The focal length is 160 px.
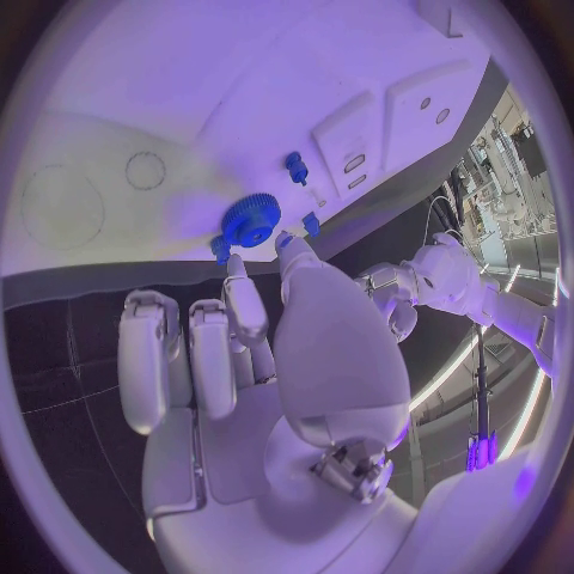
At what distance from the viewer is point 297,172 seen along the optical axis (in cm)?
10.9

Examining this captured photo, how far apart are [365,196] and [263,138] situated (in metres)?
0.213

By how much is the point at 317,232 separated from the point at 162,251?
18.8 cm

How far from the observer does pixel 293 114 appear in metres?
0.078

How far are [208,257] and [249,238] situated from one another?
75 mm

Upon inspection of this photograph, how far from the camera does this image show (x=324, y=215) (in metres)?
0.240

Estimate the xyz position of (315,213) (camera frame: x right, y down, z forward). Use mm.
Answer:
(48, -83, 219)

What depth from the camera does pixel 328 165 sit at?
125 millimetres

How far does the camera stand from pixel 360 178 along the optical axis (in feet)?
0.526

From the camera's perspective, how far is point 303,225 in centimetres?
24.0

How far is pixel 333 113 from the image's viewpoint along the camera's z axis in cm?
8.3

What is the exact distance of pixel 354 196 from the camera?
21.4cm

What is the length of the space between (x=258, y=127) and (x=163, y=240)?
0.111 meters

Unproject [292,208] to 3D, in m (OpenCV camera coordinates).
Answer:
(0.013, -0.074, 0.184)

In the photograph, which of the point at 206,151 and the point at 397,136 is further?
the point at 397,136

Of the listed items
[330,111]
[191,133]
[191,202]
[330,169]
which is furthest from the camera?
[330,169]

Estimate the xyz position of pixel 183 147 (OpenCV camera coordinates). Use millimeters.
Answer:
(-54, -61, 67)

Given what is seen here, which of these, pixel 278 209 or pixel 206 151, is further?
pixel 278 209

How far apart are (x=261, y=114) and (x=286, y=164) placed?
0.045 meters

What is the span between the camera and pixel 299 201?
6.91 inches

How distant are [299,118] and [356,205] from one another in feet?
0.697

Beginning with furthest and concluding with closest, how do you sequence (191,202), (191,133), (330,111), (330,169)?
(330,169), (191,202), (330,111), (191,133)

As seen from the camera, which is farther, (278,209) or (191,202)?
(278,209)
